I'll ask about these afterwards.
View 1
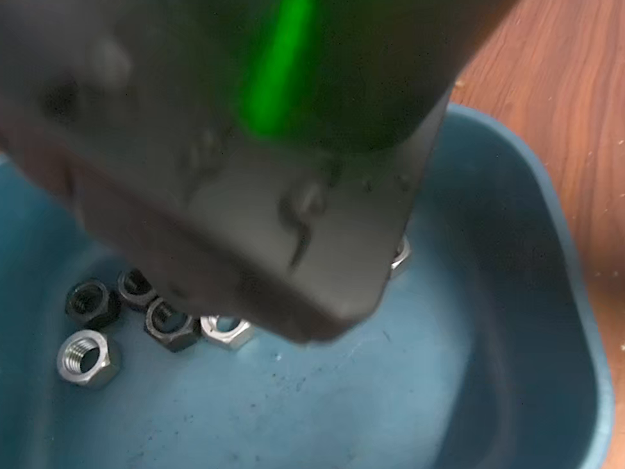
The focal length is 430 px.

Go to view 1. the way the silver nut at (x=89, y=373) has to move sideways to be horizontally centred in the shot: right.
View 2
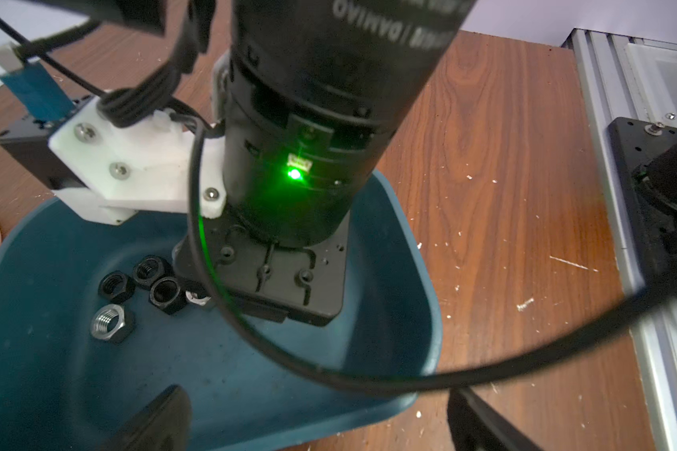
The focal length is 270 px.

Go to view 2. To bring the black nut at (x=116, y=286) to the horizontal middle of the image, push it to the right.
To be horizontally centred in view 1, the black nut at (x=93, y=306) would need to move right.
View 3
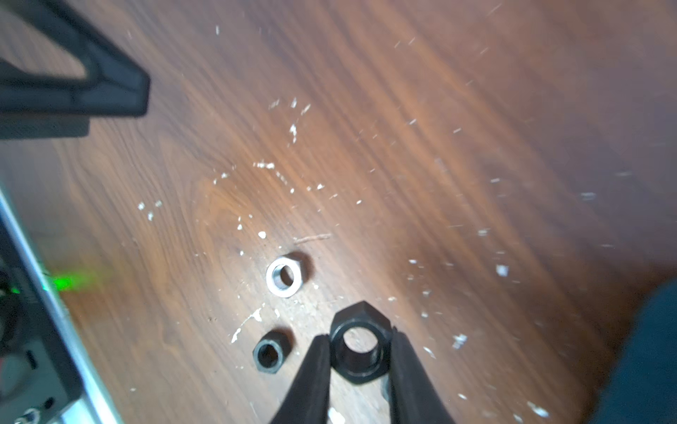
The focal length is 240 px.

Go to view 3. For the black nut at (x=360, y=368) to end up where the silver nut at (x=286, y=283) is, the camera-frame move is 5 cm to the left, 1 cm up and 9 cm forward.
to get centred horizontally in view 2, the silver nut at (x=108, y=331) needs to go right.
